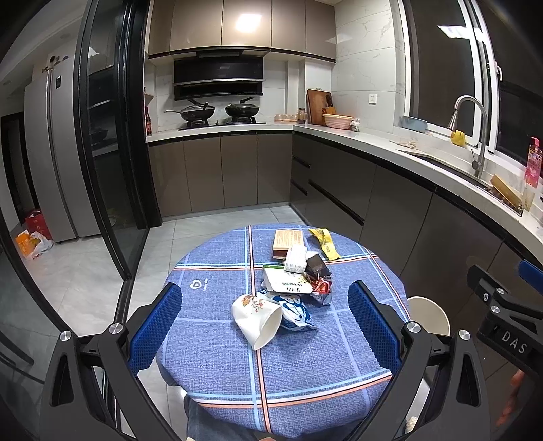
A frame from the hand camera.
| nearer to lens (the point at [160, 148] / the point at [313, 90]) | point at [160, 148] |
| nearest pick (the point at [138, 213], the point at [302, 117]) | point at [138, 213] |
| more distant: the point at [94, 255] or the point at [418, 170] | point at [94, 255] |
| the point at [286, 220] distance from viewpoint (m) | 1.83 |
